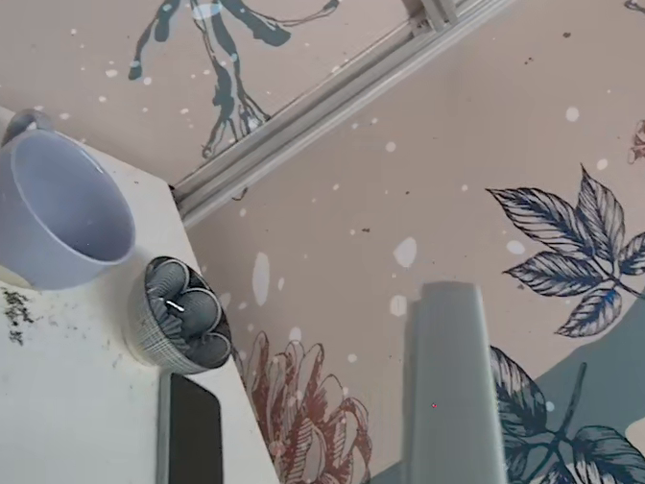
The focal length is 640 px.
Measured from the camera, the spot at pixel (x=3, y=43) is 0.656 m away.
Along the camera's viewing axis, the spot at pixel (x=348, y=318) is 0.807 m out.
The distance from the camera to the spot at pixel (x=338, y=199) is 0.849 m.
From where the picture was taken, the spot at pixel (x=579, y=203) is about 0.696 m away.
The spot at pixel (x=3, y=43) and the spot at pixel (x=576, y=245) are 0.593 m apart.
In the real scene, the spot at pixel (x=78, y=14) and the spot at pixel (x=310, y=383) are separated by 0.447 m, point to point.
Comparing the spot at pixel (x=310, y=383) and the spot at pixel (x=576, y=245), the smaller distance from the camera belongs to the spot at pixel (x=576, y=245).
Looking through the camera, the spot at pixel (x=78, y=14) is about 0.660 m away.
